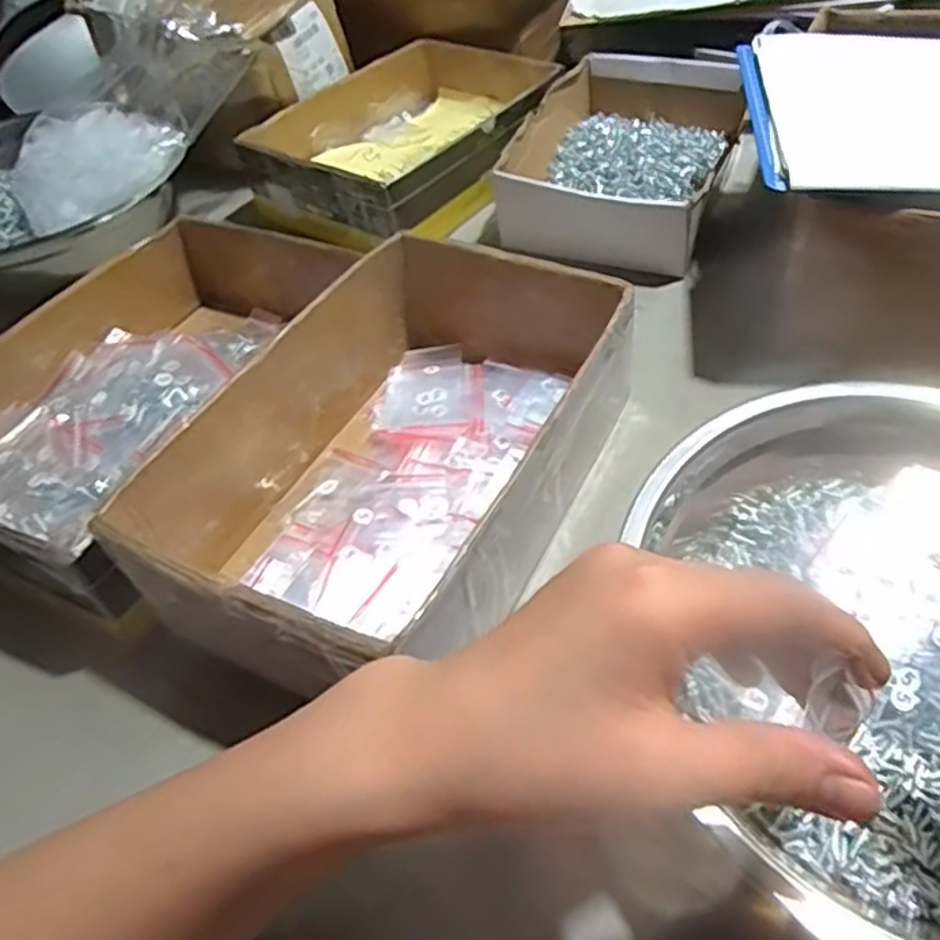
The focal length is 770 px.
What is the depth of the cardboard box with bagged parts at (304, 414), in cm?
41.3
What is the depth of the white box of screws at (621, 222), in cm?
65.9
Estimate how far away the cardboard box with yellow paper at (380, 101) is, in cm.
69.2
